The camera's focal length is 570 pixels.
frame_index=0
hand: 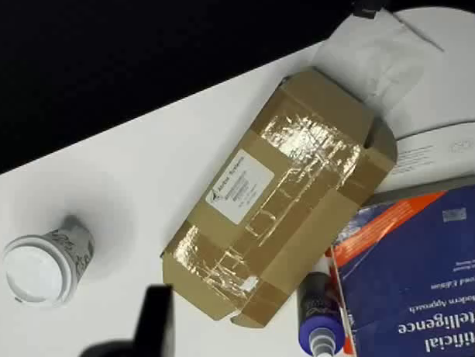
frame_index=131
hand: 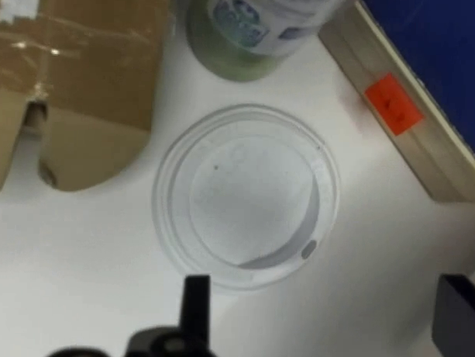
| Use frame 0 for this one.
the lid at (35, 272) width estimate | 0.070 metres. |
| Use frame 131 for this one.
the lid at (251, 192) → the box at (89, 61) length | 0.104 metres. |
